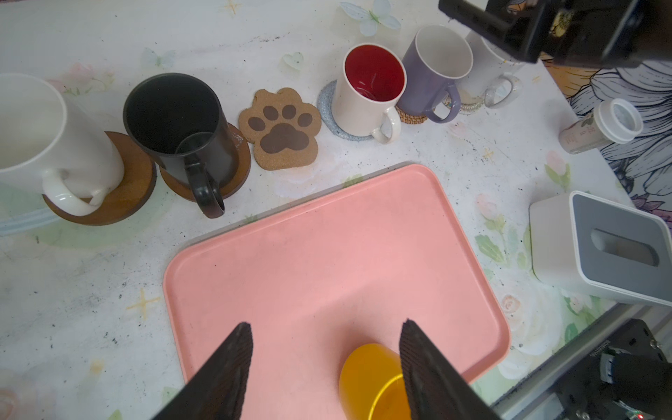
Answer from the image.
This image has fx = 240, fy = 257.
The gap between the jaw tips and the pink tray at column 327, row 236 is about 21.7 cm.
